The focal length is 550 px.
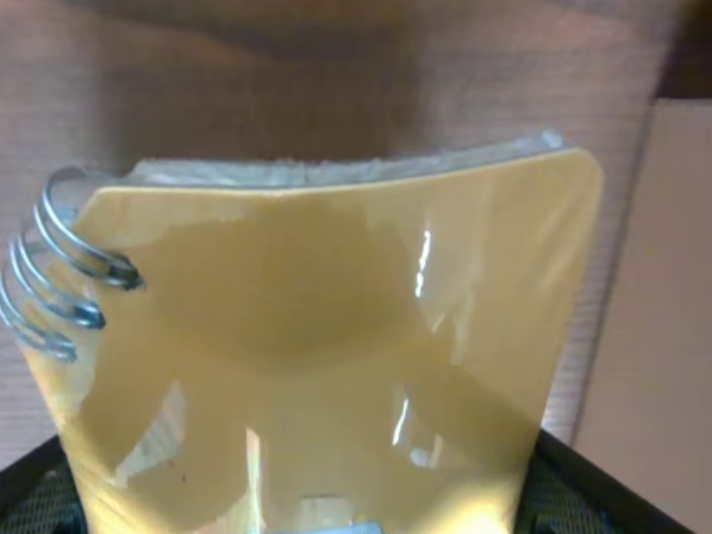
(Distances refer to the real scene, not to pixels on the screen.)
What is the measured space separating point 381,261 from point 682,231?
0.395 feet

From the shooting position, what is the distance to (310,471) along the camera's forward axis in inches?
3.03

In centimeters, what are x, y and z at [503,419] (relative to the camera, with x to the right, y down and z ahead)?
(2.1, 2.2, 8.3)

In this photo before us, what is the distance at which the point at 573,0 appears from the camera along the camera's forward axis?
0.13m

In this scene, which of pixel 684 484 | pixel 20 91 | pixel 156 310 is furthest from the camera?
pixel 684 484

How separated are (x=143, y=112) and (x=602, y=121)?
112 millimetres

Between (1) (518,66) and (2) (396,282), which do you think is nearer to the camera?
(2) (396,282)

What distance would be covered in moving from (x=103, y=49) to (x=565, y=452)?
0.400ft

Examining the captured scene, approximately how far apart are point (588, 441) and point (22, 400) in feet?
0.59

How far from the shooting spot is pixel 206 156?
0.13m

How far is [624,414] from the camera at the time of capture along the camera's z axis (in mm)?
182

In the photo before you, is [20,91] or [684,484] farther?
[684,484]

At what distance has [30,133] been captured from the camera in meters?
0.12

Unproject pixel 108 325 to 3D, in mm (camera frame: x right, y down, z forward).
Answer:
(-32, 7, 66)

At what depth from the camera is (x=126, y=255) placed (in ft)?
0.21

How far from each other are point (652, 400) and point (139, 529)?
16.2cm

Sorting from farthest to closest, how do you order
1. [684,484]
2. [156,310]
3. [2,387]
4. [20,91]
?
[684,484], [2,387], [20,91], [156,310]

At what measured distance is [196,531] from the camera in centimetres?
7.7

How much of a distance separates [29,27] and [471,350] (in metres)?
0.12

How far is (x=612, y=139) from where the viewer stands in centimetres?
14.3

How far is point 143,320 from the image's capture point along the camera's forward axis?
6.7 cm

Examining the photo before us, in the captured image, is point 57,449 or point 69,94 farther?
point 69,94

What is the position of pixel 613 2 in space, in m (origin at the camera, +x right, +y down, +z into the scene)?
(0.058, -0.060, 0.129)
